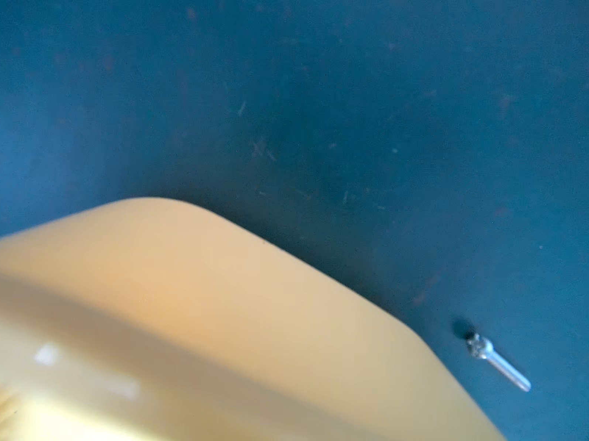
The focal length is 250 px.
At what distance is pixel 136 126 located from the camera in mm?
69

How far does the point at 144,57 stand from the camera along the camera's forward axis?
64 millimetres

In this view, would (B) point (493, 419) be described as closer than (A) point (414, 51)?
No

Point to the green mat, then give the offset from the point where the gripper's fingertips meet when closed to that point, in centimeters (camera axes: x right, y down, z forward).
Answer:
(339, 95), offset (2.3, -8.1, -2.5)

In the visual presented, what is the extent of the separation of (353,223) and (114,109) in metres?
0.080

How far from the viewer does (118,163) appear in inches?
2.82

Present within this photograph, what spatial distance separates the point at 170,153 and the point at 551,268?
0.417 ft

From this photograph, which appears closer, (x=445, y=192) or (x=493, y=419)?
(x=445, y=192)

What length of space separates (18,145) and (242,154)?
0.232 ft

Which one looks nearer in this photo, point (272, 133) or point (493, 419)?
point (272, 133)

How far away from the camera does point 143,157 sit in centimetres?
7.1

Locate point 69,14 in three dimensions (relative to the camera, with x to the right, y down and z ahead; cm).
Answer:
(-6.1, -5.2, 6.0)

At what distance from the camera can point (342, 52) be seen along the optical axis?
67 mm

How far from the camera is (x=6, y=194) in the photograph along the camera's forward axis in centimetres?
7.2

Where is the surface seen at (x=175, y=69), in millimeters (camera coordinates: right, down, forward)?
(-34, -40, 65)

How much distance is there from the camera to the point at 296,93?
0.229 feet

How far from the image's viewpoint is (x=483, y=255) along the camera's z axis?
8.8 cm

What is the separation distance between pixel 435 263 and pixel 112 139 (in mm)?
109
